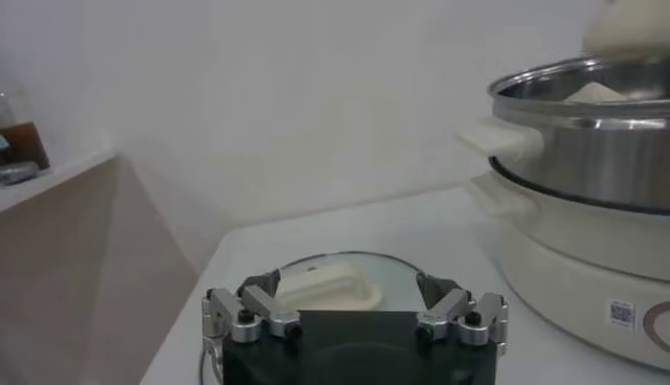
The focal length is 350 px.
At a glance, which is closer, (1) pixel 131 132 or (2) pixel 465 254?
(2) pixel 465 254

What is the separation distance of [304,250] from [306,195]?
0.469ft

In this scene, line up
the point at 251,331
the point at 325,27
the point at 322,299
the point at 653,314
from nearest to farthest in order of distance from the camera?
the point at 251,331 → the point at 653,314 → the point at 322,299 → the point at 325,27

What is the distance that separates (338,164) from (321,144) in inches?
1.91

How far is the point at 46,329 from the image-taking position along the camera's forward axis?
0.811 m

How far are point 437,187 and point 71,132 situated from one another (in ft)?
2.255

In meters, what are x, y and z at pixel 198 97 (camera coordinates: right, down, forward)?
(-0.243, -0.168, 0.601)

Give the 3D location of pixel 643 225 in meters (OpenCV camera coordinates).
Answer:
(0.205, 0.021, 0.228)

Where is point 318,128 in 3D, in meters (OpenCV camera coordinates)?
(-0.032, -0.118, 0.618)

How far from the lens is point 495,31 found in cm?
55.3

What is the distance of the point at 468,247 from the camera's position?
472 millimetres

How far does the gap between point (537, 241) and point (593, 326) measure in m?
0.080

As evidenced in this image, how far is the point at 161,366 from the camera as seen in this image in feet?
1.282

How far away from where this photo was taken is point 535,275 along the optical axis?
1.062ft

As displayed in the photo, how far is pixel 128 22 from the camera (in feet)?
1.822

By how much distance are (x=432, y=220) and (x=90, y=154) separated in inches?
24.54

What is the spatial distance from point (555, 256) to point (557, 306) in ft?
0.168

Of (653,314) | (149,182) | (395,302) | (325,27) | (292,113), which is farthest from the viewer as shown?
(149,182)

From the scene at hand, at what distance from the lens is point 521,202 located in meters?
0.295

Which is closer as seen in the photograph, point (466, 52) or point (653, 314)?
point (653, 314)

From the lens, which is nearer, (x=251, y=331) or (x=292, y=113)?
(x=251, y=331)

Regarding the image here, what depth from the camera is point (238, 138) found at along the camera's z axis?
2.059 feet

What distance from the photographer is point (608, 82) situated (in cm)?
39.1
